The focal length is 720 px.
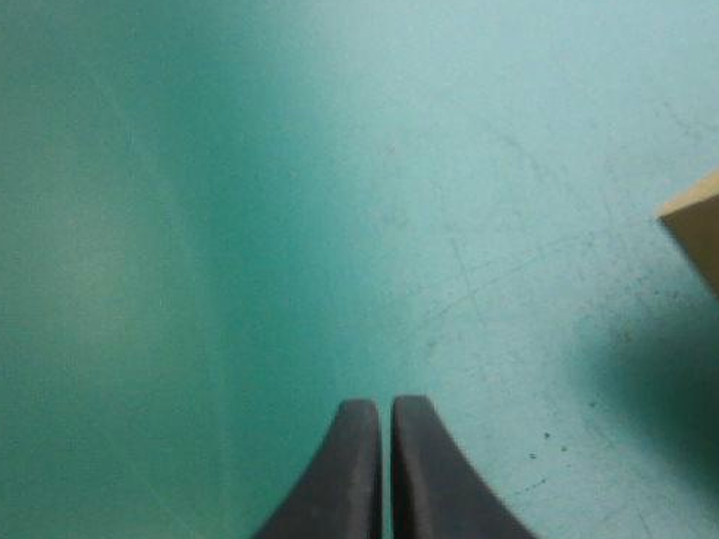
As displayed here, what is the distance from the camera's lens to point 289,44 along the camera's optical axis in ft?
1.64

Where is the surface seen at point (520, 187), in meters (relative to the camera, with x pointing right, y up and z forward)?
(0.099, 0.051, 0.442)

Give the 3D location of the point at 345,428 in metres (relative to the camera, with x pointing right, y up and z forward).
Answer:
(-0.002, -0.022, 0.103)

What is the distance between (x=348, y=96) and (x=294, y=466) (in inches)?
9.41

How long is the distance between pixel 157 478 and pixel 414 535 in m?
0.35

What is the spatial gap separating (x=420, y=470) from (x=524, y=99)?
41.1cm

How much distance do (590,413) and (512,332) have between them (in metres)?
0.06

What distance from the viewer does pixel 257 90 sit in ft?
1.61

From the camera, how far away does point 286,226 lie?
0.45 m

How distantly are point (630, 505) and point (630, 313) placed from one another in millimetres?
103

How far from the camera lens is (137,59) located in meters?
0.51

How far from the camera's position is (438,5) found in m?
0.50

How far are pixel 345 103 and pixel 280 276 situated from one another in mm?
127

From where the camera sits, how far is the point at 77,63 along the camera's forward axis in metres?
0.51

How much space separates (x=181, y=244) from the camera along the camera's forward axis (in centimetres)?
45.1

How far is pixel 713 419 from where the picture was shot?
38.1cm

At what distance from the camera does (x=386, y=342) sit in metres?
0.41

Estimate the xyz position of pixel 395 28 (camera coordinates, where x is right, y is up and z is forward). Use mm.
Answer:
(25, 166, 498)
